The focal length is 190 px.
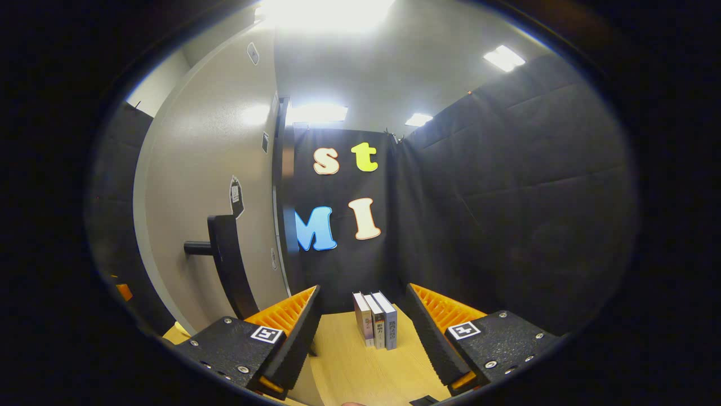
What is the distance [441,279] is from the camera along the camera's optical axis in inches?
32.50

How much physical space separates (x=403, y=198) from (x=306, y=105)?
2094 mm

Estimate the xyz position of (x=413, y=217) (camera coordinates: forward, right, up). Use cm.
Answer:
(105.2, 31.0, -6.9)

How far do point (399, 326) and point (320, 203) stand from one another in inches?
33.98

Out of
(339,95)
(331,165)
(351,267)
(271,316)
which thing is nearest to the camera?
(271,316)

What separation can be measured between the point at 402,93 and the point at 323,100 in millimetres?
1065

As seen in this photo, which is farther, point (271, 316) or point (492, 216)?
point (492, 216)

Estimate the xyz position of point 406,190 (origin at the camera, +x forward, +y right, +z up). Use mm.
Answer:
(1130, 288, 123)

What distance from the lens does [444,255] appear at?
2.785 feet

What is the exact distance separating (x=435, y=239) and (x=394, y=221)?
308 mm

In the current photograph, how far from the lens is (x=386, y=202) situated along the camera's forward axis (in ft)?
3.824

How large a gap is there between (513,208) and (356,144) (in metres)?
1.119

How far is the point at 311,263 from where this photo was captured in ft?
3.087

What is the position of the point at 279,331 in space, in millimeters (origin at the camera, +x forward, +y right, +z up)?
(65, -42, -73)

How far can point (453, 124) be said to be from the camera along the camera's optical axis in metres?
0.809

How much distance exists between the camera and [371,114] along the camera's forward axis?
2.395 metres

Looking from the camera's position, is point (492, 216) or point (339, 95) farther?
point (339, 95)

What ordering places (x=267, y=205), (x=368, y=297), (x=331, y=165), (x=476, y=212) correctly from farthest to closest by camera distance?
(x=331, y=165) > (x=476, y=212) > (x=368, y=297) > (x=267, y=205)

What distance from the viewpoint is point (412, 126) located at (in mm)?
2576

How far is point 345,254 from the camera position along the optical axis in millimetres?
1008

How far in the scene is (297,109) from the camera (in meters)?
2.093

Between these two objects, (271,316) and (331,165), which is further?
(331,165)

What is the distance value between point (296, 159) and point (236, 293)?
1.151 m
